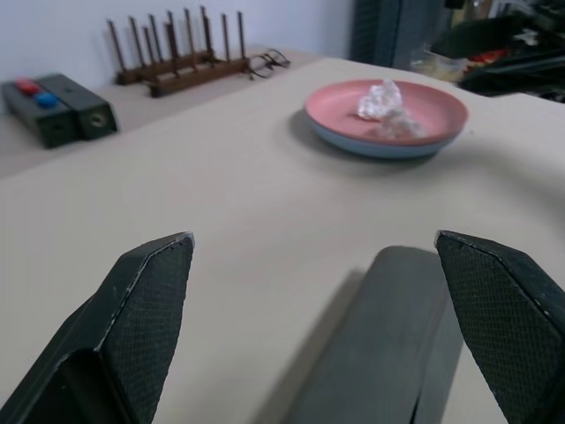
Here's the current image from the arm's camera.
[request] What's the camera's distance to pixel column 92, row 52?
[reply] approximately 21.6 in
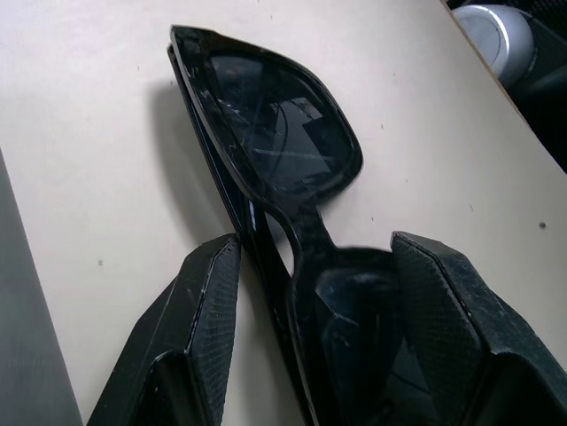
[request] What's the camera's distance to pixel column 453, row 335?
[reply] approximately 2.7 in
